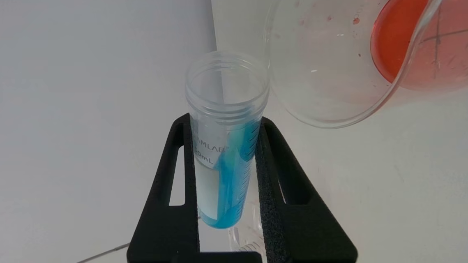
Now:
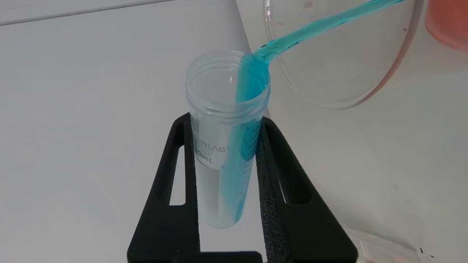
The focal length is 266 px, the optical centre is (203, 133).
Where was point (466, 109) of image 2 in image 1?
[379, 122]
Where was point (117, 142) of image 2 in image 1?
[65, 95]
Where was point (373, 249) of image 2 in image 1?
hidden
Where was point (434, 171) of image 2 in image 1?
[346, 161]
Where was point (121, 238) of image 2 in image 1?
[63, 194]
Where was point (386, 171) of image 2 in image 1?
[311, 156]
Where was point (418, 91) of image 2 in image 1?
[351, 99]
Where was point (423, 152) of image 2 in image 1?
[343, 147]
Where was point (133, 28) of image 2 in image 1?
out of view
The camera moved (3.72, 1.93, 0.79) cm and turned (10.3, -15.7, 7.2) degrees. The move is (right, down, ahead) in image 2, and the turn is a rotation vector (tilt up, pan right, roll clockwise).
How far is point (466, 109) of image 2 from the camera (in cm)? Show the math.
Match in image 1: (379, 122)
Lens distortion: small
With the camera's turn undone = (379, 122) rotated by (-10.3, 15.7, -7.2) degrees = (511, 140)
Parallax in x = 511 − 466 = 45 px
Pixels from centre = 511 − 203 = 308 px
Depth = (focal length × move right − pixels from centre × move ahead) ÷ parallax = (266 × 3.72 − 308 × 0.79) ÷ 45 = (989.52 − 243.32) ÷ 45 = 746.2 ÷ 45 = 16.6 cm
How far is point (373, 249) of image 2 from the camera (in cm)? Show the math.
Match in image 1: hidden, so can't triangulate
Depth by eye ≈ 24.6 cm
